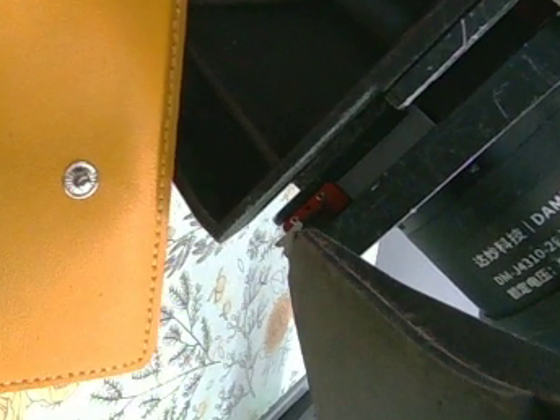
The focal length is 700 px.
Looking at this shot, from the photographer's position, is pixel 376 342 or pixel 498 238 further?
pixel 498 238

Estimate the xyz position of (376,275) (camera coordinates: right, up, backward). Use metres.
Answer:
(0.015, -0.010, -0.118)

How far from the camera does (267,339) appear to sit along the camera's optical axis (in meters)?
0.44

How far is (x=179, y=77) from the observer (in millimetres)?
168

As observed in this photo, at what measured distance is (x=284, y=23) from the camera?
0.17 metres

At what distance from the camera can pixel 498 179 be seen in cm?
16.7

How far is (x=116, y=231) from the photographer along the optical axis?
16.7 cm

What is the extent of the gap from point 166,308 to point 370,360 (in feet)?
0.69

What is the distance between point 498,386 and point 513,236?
9.8 centimetres

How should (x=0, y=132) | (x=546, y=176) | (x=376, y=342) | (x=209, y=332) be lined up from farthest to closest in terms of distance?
(x=209, y=332), (x=546, y=176), (x=0, y=132), (x=376, y=342)

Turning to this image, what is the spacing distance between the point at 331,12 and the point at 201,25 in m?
0.03

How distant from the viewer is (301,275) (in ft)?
0.47

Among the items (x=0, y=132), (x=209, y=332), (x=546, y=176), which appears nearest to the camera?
(x=0, y=132)

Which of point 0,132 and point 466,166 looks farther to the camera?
point 466,166

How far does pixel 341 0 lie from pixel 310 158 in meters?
0.04

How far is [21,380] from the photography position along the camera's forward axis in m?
0.16

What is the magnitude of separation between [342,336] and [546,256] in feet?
0.22

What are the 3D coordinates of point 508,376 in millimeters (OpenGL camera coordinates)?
(23, -17, -80)

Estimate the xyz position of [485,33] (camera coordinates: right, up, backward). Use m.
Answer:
(0.043, 0.038, -0.158)

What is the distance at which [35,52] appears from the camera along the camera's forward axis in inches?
5.59

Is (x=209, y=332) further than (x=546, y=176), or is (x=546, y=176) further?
(x=209, y=332)

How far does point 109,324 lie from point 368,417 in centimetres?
8.5

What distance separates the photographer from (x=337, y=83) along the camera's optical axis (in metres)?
0.17
